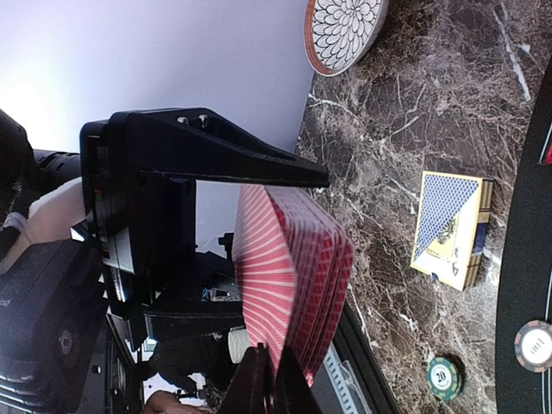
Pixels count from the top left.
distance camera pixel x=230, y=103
52.1 cm.
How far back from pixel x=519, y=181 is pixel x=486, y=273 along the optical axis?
2.9 cm.
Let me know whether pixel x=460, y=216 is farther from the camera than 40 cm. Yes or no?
No.
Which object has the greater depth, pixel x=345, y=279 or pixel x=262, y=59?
Pixel x=262, y=59.
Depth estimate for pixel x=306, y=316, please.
8.2 cm.
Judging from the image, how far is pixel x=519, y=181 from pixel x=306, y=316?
19.4 cm.
